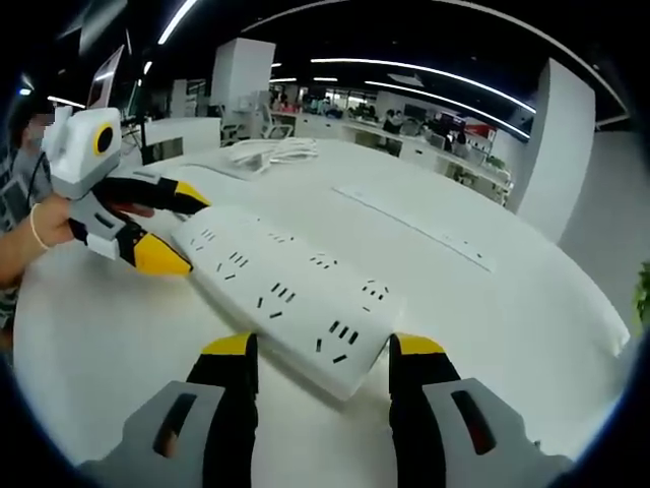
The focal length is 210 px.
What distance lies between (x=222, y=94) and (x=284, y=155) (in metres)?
4.432

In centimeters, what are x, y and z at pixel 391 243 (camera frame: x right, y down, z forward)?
(8.4, 0.0, 25.4)

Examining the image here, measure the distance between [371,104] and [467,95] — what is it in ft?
7.513

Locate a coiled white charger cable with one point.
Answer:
(269, 153)

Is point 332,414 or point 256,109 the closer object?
point 332,414

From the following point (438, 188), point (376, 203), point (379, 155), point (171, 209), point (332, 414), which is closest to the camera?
point (332, 414)

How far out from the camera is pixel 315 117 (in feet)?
8.885

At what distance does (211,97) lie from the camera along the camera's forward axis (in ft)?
11.188

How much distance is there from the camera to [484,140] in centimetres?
327.9

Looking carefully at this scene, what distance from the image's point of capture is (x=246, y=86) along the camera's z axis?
3298mm

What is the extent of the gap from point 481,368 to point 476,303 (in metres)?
0.082

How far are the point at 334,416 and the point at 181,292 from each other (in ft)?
0.482

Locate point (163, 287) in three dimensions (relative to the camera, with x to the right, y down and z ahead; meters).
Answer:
(-0.139, 0.038, 0.146)

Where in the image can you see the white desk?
(102, 346)

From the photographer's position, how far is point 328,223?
0.270 metres

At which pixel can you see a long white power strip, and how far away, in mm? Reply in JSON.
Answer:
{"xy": [284, 285], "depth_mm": 153}

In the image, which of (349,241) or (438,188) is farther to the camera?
(438,188)

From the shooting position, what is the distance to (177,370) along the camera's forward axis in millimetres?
97

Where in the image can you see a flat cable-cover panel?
(416, 219)

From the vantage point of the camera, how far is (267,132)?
9.213 feet

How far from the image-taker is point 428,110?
3.738m
